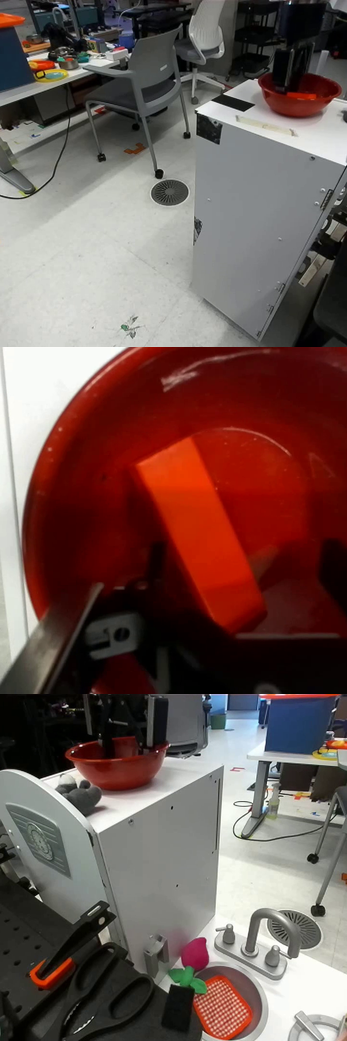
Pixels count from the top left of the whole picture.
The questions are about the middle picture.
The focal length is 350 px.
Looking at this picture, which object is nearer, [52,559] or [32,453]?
[52,559]

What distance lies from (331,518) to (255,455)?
4.4 centimetres

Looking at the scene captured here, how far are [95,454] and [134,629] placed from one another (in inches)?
2.49

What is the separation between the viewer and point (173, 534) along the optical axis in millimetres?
142

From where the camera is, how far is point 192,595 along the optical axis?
15.3cm

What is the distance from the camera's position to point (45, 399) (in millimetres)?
159

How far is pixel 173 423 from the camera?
0.145 metres

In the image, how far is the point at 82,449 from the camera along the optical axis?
0.404ft

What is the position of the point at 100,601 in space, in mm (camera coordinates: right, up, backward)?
(-23, -26, -112)

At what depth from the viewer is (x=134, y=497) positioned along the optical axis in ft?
0.484

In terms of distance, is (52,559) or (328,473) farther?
(328,473)

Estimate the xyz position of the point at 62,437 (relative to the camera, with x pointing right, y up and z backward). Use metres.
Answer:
(-0.036, 0.027, -0.115)

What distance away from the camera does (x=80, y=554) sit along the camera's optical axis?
0.141 meters

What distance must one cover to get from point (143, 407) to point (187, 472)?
0.030m

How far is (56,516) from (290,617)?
0.109m

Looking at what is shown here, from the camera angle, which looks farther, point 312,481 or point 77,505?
point 312,481

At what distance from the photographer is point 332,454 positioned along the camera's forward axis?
0.144m

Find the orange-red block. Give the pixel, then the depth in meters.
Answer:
[203,534], 0.148 meters
